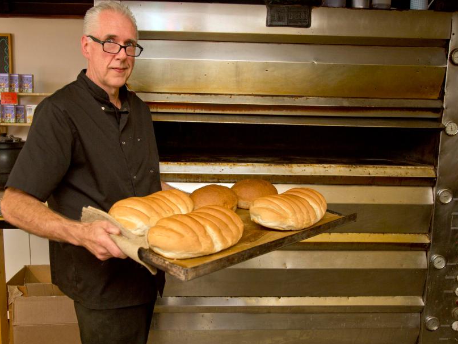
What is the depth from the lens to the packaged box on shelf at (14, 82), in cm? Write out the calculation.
Edge pixels: (14, 73), (15, 92)
Real span parallel to the image plane ~ 16.7 cm
Span in the image = sqrt((15 - 14)**2 + (92 - 73)**2) = 19 px
Focal length ~ 400 px
Depth = focal length * real span / span in the image = 400 * 16.7 / 19 = 351.6 cm
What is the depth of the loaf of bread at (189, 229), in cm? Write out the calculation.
Edge pixels: (149, 246), (242, 221)
Real span parallel to the image plane ~ 28.1 cm
Span in the image = sqrt((242 - 149)**2 + (246 - 221)**2) = 96 px
Depth = focal length * real span / span in the image = 400 * 28.1 / 96 = 117.1 cm
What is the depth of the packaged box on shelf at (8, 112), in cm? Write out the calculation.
Edge pixels: (8, 104), (8, 123)
Real span parallel to the image plane ~ 16.7 cm
Span in the image = 123 - 104 = 19 px
Depth = focal length * real span / span in the image = 400 * 16.7 / 19 = 351.6 cm
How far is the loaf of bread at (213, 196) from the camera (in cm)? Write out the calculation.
Edge pixels: (190, 196), (237, 197)
Real span parallel to the image plane ~ 19.2 cm
Span in the image = sqrt((237 - 190)**2 + (197 - 196)**2) = 47 px
Depth = focal length * real span / span in the image = 400 * 19.2 / 47 = 163.4 cm
